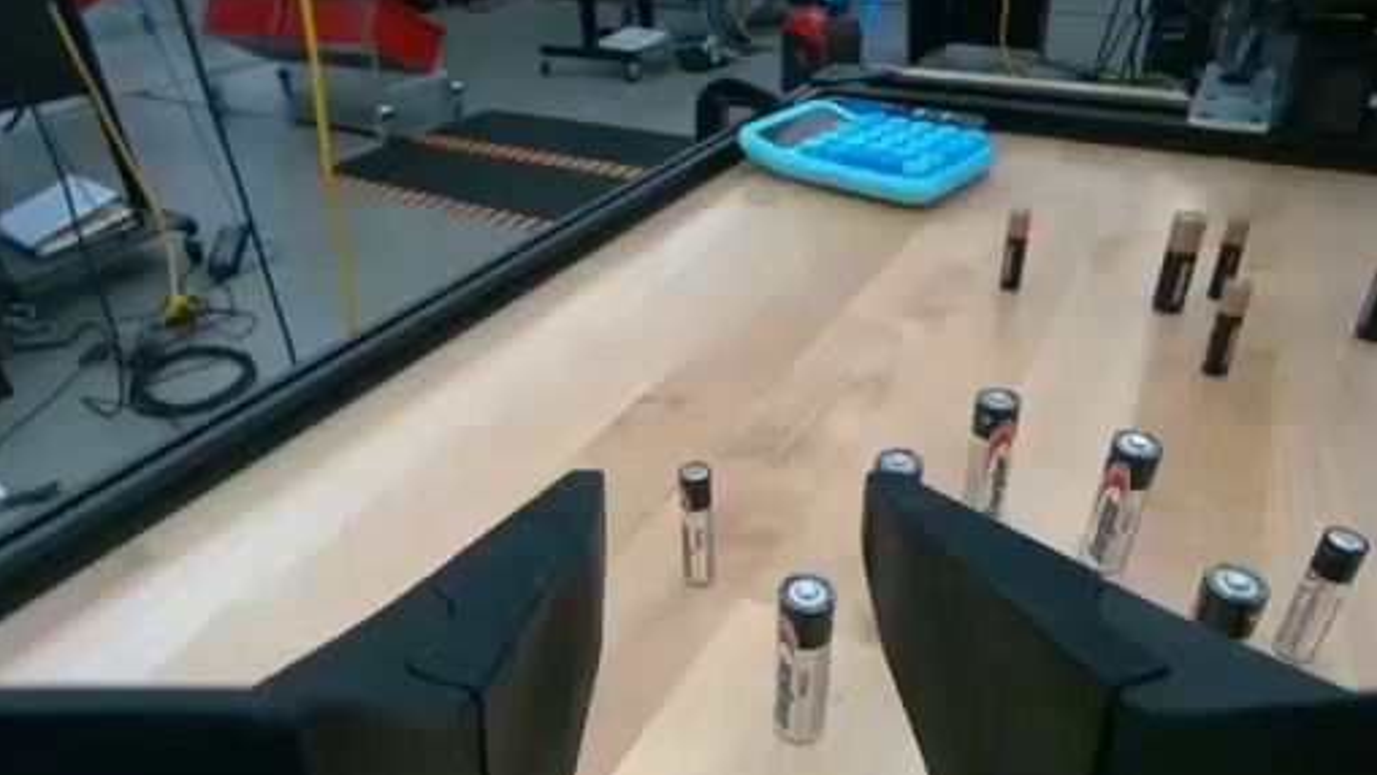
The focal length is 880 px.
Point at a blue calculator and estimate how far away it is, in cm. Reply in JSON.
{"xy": [895, 155], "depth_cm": 57.1}
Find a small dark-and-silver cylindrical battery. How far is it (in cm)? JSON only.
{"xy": [1343, 548], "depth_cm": 23.3}
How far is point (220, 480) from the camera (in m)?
0.349
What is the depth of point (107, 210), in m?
2.527
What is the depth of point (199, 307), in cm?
244.2
